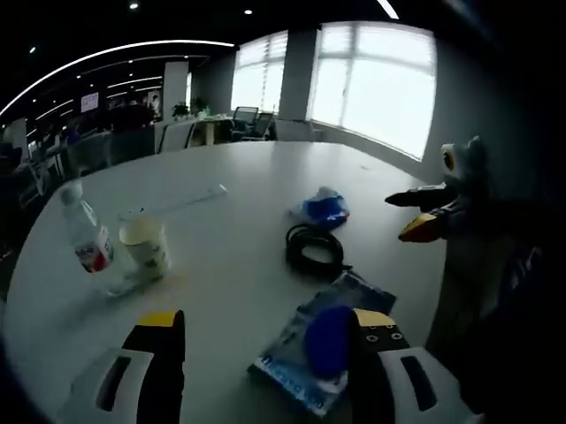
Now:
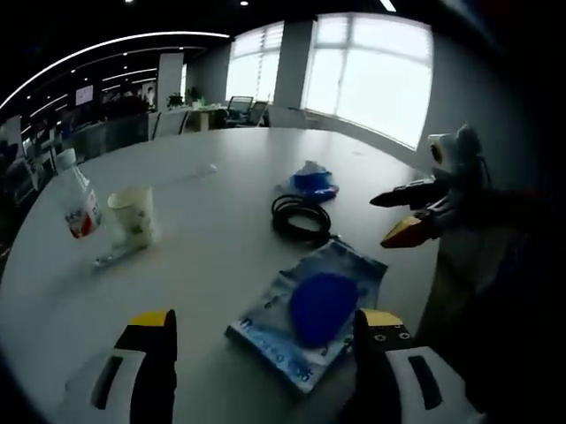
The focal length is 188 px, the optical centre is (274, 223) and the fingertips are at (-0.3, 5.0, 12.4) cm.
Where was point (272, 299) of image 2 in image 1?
[290, 336]
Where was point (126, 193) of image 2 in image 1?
[139, 226]
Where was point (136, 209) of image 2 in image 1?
[151, 246]
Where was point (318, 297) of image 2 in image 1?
[332, 331]
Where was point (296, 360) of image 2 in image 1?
[312, 390]
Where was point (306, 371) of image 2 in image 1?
[321, 399]
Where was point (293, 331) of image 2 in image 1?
[309, 364]
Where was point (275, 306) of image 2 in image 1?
[293, 342]
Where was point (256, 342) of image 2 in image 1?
[276, 376]
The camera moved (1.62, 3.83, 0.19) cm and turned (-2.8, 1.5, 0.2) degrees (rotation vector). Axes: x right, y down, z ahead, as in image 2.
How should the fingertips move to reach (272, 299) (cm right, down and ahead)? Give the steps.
In image 1: (290, 336)
Lens distortion: too large to triangulate
Estimated depth: about 19.7 cm
Right of the camera: about -0.1 cm
Down from the camera: about 8.4 cm
Offset = (right, down, depth) - fingertips = (-0.1, 8.4, 19.7) - (-0.3, 5.0, 12.4) = (0.2, 3.4, 7.3) cm
Would the fingertips close on that exact spot? no
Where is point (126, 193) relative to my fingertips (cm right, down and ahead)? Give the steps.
In image 1: (139, 226)
Lens distortion: too large to triangulate
Estimated depth: about 22.1 cm
Right of the camera: about -22.6 cm
Down from the camera: about -4.7 cm
Offset = (right, down, depth) - fingertips = (-22.6, -4.7, 22.1) - (-0.3, 5.0, 12.4) = (-22.3, -9.7, 9.7) cm
Would the fingertips close on that exact spot? no
